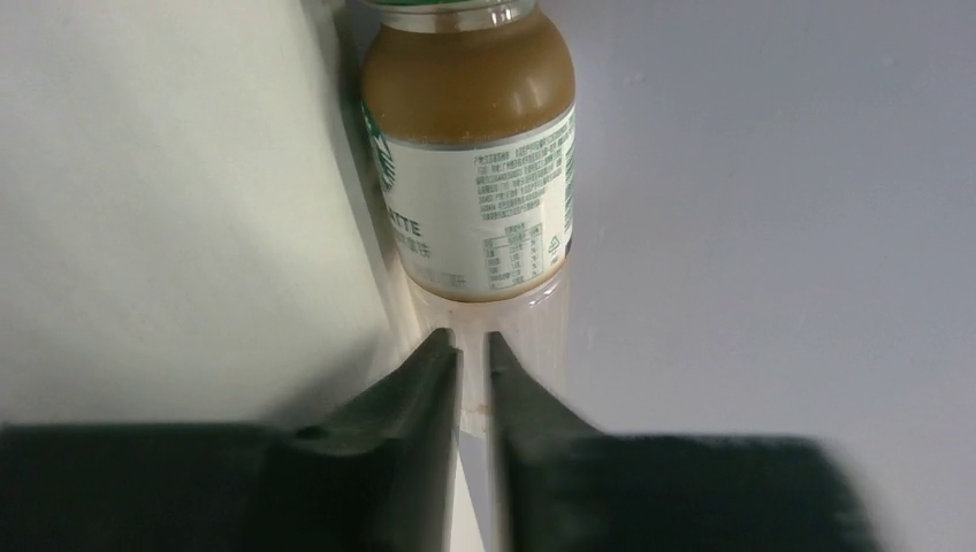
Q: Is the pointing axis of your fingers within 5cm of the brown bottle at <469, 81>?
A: no
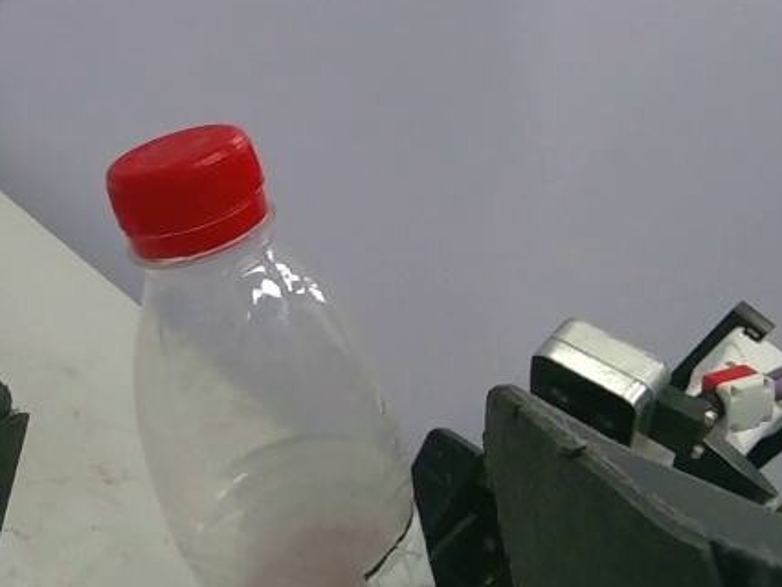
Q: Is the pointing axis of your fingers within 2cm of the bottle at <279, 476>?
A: no
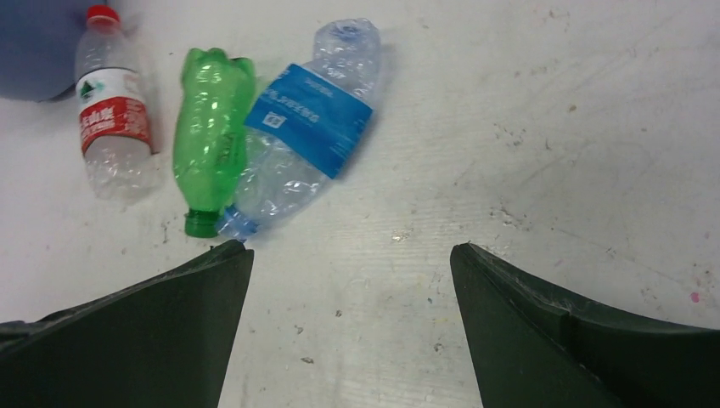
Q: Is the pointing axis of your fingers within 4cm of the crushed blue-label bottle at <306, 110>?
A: no
